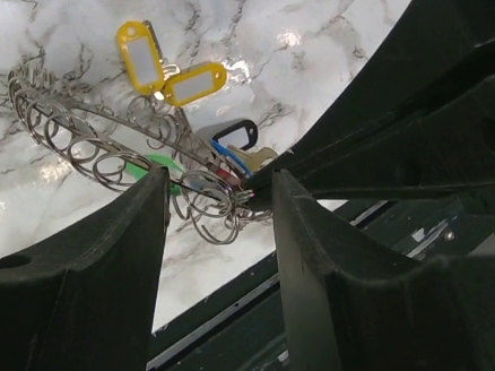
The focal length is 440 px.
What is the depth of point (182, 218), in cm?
33.0
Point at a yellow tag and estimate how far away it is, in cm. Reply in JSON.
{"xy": [201, 79], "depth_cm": 31.5}
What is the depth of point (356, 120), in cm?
13.3
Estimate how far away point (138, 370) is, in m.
0.099
